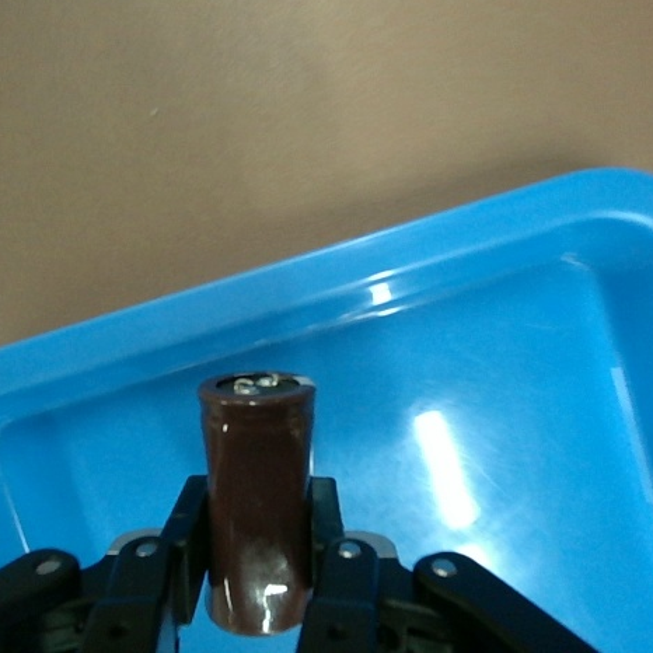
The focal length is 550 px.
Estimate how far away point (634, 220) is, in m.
0.150
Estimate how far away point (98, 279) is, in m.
0.187
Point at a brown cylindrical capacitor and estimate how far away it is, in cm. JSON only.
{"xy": [257, 414], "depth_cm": 12.6}
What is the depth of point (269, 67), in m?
0.180
